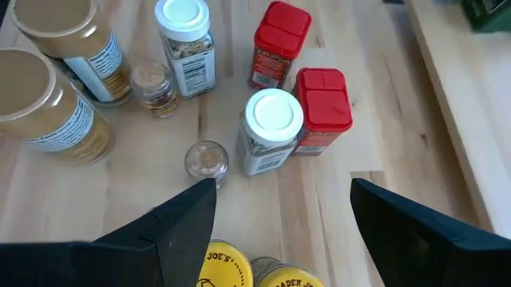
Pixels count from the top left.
<question>Estimate the sideways and vertical offset of the red tin @ 324,108 from the gripper's line of sight.</question>
<answer>Relative to where the gripper currently aims, the red tin @ 324,108 lies 1.8 inches right and 0.2 inches up.</answer>
<question>Can you tell how far the red tin @ 324,108 is from the camera?</question>
<answer>Along the camera's viewing axis, the red tin @ 324,108 is 9.2 inches out.</answer>
<question>Are my finger tips less than 4.9 inches off from the white-lidded jar @ 270,131? True or false?</question>
<answer>True.</answer>
